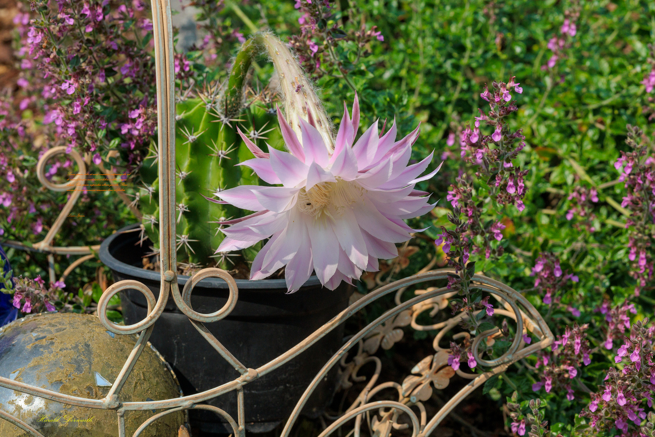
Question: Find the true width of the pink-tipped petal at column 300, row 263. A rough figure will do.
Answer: about 1 centimeter

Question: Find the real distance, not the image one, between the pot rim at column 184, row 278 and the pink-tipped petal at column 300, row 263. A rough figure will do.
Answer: about 7 centimeters

